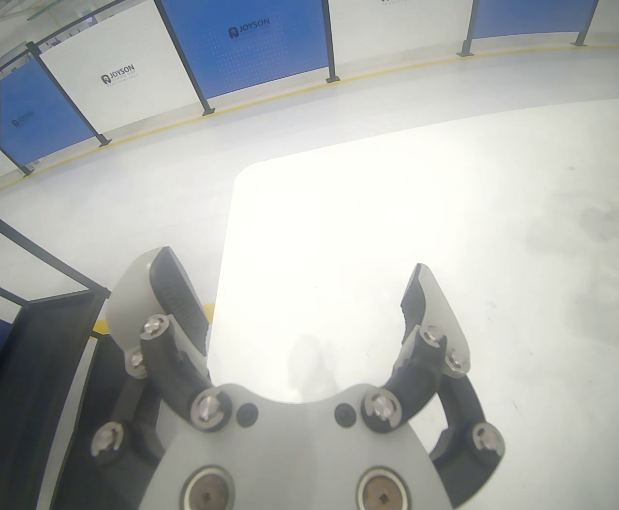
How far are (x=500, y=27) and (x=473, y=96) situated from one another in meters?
1.33

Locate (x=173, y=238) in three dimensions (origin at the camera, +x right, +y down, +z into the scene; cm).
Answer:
(-88.2, -11.6, 160.0)

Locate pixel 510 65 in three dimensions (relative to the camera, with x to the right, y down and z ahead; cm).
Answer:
(212.5, -191.8, 209.5)

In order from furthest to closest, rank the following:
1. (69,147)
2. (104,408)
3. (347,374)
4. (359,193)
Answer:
(69,147) > (104,408) > (359,193) > (347,374)

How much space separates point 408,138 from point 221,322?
45.0 cm

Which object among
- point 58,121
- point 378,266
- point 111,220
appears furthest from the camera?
point 58,121

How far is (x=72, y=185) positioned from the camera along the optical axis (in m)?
2.50

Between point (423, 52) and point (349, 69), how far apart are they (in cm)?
84.7

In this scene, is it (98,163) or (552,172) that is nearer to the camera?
(552,172)

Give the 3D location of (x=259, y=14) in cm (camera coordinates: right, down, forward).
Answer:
(-39.3, -233.4, 209.9)

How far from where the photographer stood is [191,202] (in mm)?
1794

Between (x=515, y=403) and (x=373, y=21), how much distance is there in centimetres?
324.0

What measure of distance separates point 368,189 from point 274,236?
16.7 cm

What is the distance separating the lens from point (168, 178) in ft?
6.78

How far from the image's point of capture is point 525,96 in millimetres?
1747

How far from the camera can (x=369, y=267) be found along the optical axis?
28.5 cm

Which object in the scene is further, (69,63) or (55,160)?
(55,160)

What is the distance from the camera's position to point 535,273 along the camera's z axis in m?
0.24

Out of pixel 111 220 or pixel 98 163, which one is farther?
pixel 98 163

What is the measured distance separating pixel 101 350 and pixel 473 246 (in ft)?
4.64

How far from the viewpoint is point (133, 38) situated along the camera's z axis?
217.2cm

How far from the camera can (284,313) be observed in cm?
27.3

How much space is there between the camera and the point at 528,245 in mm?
257
